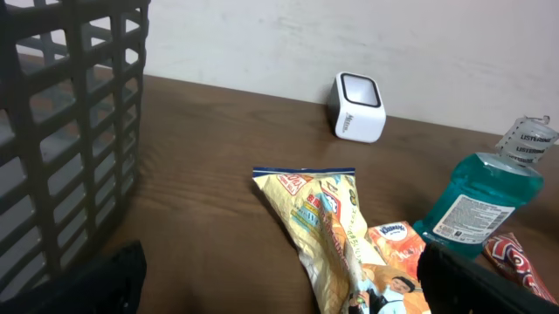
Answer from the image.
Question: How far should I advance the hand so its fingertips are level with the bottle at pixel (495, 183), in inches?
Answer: 6.2 inches

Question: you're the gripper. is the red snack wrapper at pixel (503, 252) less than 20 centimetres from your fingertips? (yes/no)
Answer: no

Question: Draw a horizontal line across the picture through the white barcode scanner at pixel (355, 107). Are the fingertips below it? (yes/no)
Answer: yes

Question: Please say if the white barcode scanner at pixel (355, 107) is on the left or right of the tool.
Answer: right

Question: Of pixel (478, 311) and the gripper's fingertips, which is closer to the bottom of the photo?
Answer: pixel (478, 311)

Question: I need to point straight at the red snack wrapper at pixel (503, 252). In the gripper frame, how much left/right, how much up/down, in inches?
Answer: 10.1 inches right, 6.7 inches down

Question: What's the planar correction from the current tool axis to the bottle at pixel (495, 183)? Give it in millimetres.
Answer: 202 millimetres right, 66 millimetres down

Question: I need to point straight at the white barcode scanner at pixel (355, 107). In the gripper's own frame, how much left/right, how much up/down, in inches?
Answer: 5.1 inches right, 2.6 inches down

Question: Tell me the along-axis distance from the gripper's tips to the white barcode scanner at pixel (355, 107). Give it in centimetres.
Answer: 41.2 centimetres

